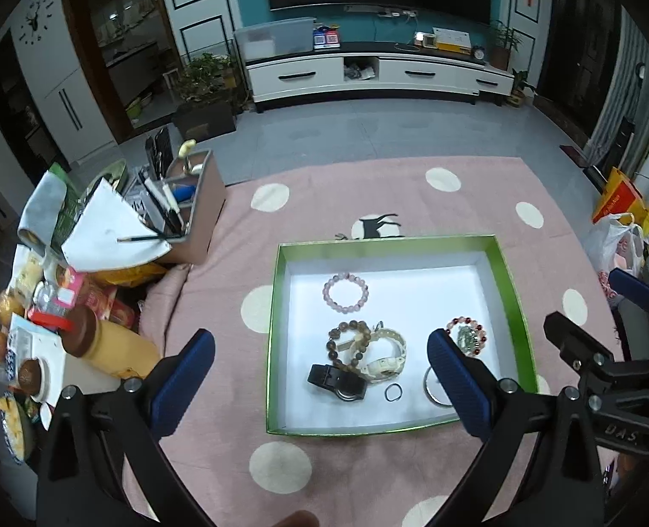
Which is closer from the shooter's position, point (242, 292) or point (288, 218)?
point (242, 292)

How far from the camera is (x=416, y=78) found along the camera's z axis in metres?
1.39

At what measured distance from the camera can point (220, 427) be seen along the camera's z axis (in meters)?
0.25

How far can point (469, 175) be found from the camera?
0.45m

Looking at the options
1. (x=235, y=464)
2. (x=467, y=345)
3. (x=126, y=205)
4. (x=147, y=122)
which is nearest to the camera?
(x=235, y=464)

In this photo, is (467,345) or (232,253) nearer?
(467,345)

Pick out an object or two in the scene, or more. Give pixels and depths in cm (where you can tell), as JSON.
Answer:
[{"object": "green box", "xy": [513, 301], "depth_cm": 24.6}, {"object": "brown bead bracelet", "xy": [348, 334]}, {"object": "pink spotted cloth", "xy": [320, 198], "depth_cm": 43.6}]

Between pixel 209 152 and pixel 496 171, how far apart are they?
574 millimetres

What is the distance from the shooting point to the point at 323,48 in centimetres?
124.9

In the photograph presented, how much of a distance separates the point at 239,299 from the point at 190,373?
27.1cm

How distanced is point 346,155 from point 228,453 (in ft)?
4.18

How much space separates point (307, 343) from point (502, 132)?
1.94 metres

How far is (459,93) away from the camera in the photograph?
58.88 inches

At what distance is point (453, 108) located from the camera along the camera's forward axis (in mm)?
1510

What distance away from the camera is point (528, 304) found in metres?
0.30

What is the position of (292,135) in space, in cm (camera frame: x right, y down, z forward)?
(-18.2, -72.6, 135.4)

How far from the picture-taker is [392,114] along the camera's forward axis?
4.741ft

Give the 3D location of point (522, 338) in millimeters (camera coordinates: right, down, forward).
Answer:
(222, 86, 222)
